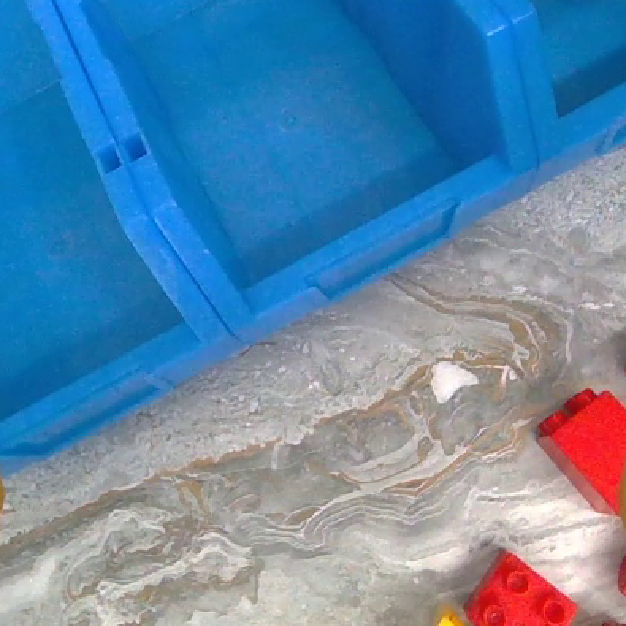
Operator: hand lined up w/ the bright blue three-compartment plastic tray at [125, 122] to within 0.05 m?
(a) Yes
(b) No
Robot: b
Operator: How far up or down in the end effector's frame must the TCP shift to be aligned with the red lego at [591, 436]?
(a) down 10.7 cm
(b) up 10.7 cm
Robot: a
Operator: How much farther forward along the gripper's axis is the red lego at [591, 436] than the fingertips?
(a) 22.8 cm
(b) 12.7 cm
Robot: b
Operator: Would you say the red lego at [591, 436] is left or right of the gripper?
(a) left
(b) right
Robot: b
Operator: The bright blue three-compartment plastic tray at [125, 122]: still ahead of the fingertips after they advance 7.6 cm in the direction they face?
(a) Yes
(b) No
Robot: a
